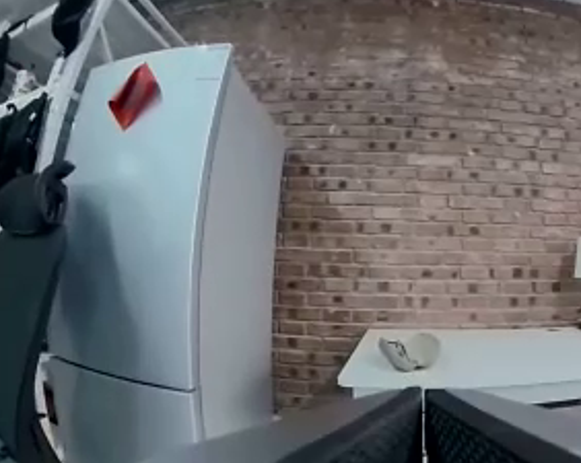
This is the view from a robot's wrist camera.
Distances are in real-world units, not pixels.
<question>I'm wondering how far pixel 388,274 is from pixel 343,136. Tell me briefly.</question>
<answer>distance from pixel 343,136 to pixel 388,274 is roughly 0.606 meters</answer>
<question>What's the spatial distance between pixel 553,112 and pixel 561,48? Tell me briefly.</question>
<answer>Pixel 553,112 and pixel 561,48 are 0.421 meters apart.</answer>
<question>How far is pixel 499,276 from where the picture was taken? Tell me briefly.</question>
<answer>Along the camera's viewing axis, pixel 499,276 is 1.004 meters out.</answer>
